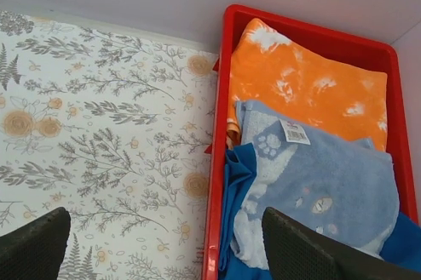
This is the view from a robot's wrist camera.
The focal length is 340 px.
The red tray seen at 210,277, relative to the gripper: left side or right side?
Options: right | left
right
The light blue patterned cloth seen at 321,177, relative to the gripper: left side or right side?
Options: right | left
right
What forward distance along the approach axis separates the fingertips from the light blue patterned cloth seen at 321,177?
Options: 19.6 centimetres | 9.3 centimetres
19.6 centimetres
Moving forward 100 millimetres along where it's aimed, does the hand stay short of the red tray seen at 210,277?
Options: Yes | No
No
